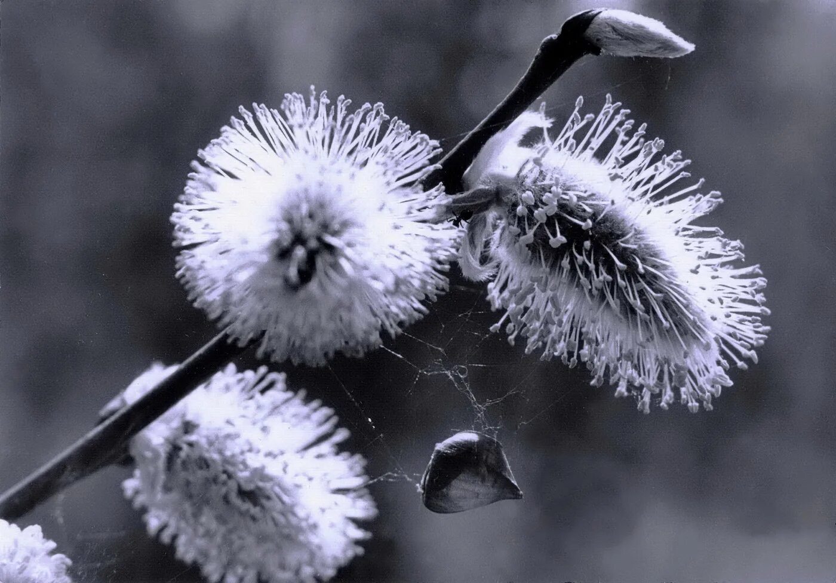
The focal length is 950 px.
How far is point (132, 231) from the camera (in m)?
0.110
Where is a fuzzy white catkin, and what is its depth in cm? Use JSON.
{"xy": [612, 258], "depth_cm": 9.3}
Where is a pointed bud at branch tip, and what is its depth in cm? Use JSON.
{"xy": [635, 36], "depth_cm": 8.8}
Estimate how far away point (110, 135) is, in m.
0.111
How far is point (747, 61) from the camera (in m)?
0.119
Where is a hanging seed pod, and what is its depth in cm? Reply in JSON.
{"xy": [467, 474], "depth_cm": 10.5}
